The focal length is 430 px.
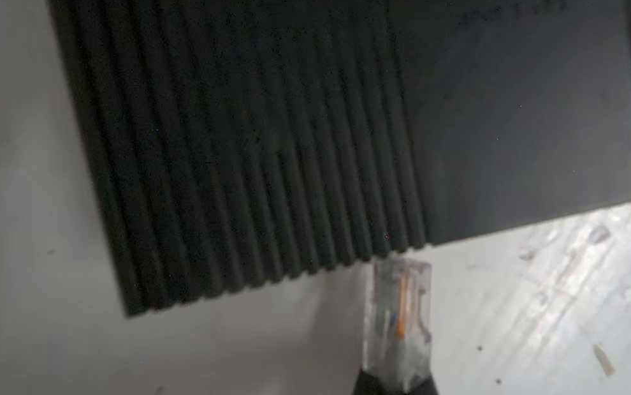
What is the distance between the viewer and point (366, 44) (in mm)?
65

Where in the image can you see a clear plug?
(398, 318)

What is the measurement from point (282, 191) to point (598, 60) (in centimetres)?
5.6

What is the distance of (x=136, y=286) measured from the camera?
7.6cm

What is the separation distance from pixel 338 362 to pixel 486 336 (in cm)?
3.5

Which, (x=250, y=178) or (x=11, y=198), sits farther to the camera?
(x=11, y=198)

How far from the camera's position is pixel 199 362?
11.0 cm

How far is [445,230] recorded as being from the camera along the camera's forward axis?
0.228 feet

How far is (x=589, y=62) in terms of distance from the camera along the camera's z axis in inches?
2.44

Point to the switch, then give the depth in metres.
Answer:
[443,59], 0.064 metres

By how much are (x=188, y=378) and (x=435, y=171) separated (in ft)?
0.250

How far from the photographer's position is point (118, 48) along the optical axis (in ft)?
0.225

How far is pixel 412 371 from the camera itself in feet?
0.284

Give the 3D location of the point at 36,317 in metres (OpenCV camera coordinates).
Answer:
(-0.060, 0.023, 0.111)

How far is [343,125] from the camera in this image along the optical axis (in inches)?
2.66

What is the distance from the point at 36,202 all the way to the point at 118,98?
0.048m

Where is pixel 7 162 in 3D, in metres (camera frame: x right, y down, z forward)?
(-0.064, -0.008, 0.104)

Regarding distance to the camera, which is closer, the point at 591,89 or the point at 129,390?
the point at 591,89
